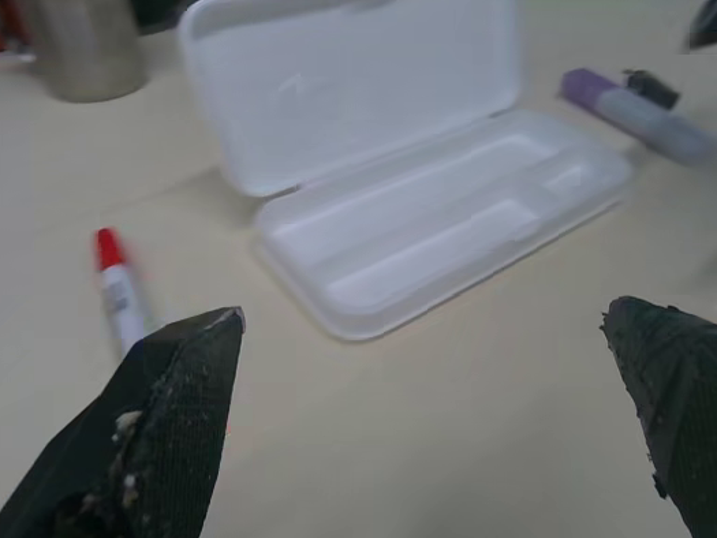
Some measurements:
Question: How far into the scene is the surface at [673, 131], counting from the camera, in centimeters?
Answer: 33.2

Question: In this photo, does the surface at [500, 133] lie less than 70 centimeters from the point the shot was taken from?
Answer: yep

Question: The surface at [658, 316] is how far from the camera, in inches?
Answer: 3.4

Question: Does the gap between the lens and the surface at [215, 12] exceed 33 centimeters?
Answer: nope

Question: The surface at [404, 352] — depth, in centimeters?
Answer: 21.2

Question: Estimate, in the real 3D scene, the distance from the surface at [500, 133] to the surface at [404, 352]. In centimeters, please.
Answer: 18.3

